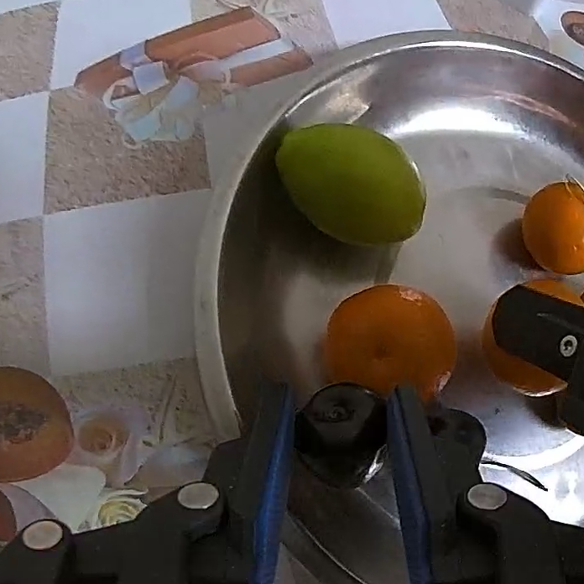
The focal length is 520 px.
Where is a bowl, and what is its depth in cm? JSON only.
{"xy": [495, 120], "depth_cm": 22.1}
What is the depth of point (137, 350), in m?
0.16
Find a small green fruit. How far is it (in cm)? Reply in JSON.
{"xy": [351, 181], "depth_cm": 16.2}
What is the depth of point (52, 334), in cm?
15.9
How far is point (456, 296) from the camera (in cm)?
19.1
